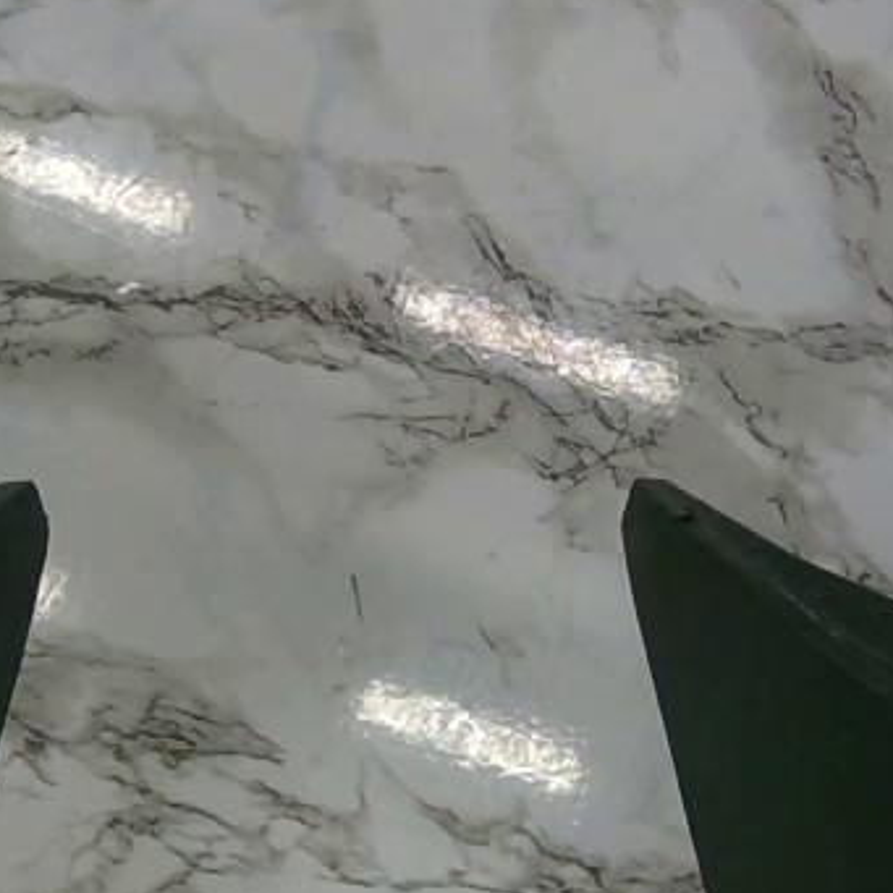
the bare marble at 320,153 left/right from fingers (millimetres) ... left by 6
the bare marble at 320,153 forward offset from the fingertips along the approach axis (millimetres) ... 141
